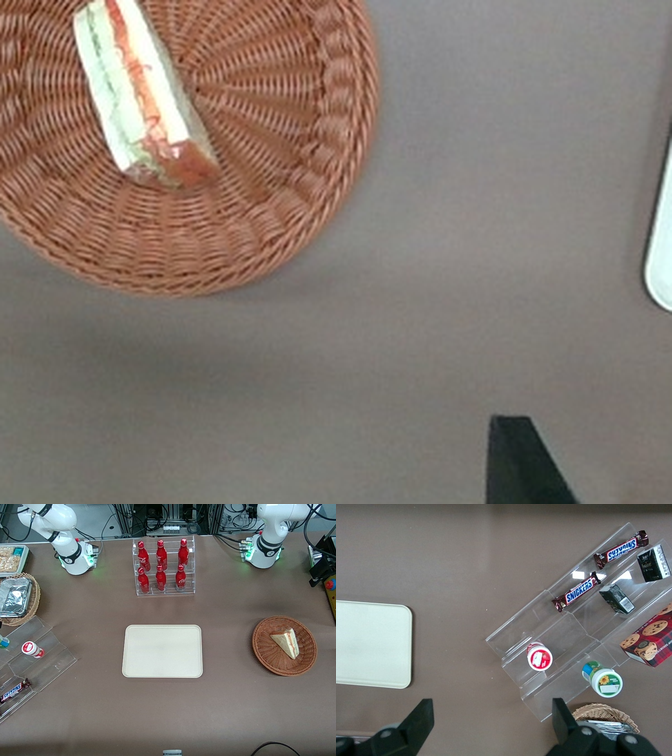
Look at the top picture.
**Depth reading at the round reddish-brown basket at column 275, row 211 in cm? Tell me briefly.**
About 63.3 centimetres from the camera.

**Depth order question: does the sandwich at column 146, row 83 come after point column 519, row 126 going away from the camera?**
no

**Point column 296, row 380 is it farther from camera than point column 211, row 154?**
yes

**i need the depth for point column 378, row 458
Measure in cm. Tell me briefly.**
Roughly 71.6 centimetres from the viewpoint.

